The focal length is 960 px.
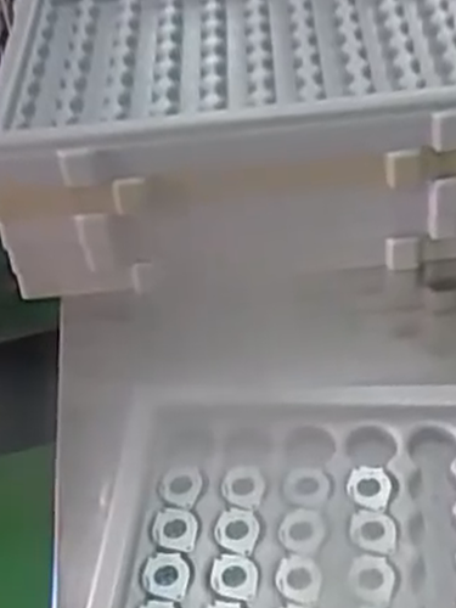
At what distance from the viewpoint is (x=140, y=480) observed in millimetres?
547

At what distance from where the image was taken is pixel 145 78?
2.556 ft

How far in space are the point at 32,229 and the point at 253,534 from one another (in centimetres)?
31.6

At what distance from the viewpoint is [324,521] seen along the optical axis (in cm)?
51.6

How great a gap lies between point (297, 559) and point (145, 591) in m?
0.082

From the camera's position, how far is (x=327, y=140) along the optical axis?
67.5cm

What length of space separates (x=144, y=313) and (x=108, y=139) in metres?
0.152

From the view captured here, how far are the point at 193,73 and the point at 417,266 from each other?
0.774 feet

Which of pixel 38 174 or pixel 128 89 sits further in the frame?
pixel 128 89

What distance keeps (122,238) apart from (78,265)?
0.041m

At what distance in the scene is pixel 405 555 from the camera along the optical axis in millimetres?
496

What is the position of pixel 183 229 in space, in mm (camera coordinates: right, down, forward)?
(-32, -54, 720)

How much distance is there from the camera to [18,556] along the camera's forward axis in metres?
0.999

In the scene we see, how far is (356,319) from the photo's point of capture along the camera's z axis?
2.562ft

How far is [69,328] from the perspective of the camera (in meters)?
0.779

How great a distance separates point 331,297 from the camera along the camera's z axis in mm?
769

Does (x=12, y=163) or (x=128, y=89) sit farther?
(x=128, y=89)

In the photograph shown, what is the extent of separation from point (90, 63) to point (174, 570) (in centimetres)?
46.0

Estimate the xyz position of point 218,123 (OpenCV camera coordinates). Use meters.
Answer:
(-0.006, -0.122, 0.681)

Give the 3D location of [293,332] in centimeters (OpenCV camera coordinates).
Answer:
(5.4, 2.4, 79.0)
